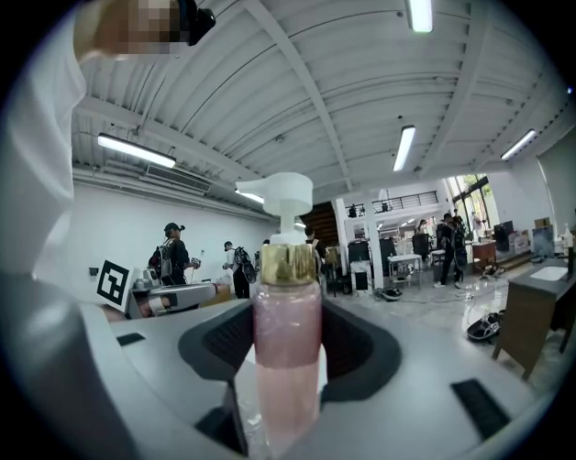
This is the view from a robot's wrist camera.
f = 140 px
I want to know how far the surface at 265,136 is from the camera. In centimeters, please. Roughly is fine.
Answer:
Approximately 179cm.
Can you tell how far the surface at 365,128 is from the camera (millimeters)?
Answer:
The depth is 1624mm.
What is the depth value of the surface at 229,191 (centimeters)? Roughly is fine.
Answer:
About 331cm from the camera.
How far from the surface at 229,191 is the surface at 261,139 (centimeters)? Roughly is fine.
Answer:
Best guess: 187cm.
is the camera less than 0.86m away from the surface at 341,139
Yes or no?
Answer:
No.
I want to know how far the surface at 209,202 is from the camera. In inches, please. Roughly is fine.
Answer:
That's 116in.
